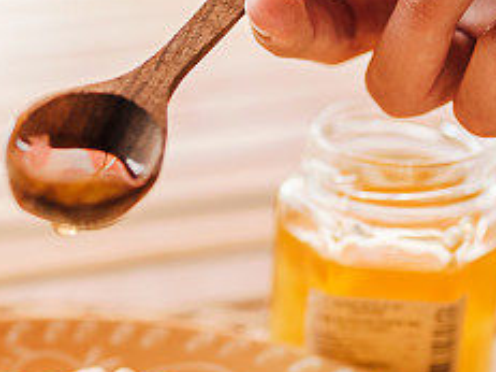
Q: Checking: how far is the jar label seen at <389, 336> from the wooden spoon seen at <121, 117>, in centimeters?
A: My estimate is 9.3 centimeters.
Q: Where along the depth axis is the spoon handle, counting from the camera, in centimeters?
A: It's about 62.3 centimeters away.
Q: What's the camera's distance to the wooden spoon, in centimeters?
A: Roughly 62.8 centimeters.
